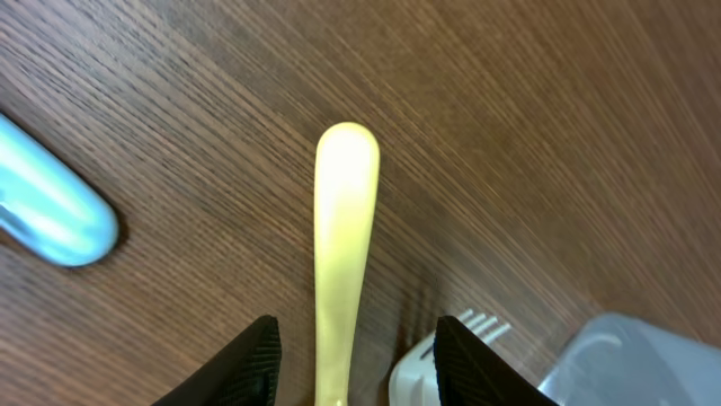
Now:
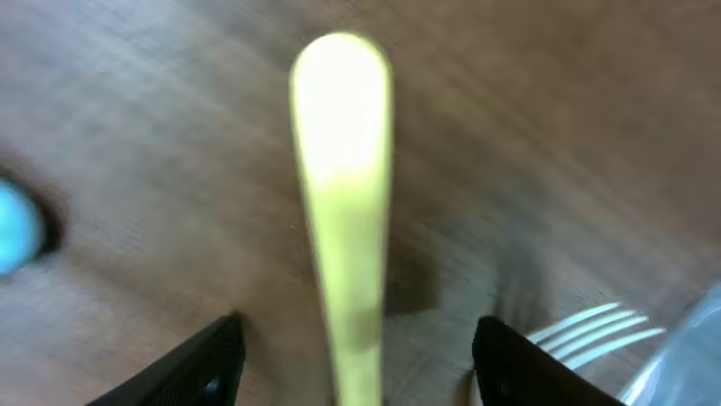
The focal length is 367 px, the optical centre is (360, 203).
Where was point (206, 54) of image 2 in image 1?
[256, 124]
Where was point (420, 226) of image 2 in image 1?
[388, 259]
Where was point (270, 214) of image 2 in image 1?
[283, 240]
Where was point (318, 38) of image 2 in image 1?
[333, 123]
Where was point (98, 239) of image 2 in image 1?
[153, 246]
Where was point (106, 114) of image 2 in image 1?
[178, 156]
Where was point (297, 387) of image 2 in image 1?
[283, 379]
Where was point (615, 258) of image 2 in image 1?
[522, 296]
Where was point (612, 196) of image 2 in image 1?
[520, 251]
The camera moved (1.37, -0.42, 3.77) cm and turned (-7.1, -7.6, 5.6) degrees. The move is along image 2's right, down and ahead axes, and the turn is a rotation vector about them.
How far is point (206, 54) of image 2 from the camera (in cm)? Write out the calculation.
Same point in image 1: (256, 124)
Lens distortion: small
Without the rotation = (256, 124) rotated by (7.1, 7.6, -5.6) degrees = (295, 86)
Shift in x = 295 - 206 = 89 px
Pixels from centre = 295 - 360 = -65 px
Depth = (focal length · move right - pixels from centre · move ahead) / shift = (367 · 1.37 - (-65) · 3.77) / 89 = (502.79 - (-245.05)) / 89 = 747.84 / 89 = 8.4 cm
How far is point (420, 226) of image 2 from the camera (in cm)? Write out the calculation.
Same point in image 1: (388, 259)
Lens distortion: small
Without the rotation = (388, 259) rotated by (7.1, 7.6, -5.6) degrees = (440, 208)
Shift in x = 440 - 420 = 20 px
Pixels from centre = 440 - 360 = 80 px
Depth = (focal length · move right - pixels from centre · move ahead) / shift = (367 · 1.37 - 80 · 3.77) / 20 = (502.79 - 301.6) / 20 = 201.19 / 20 = 10.1 cm
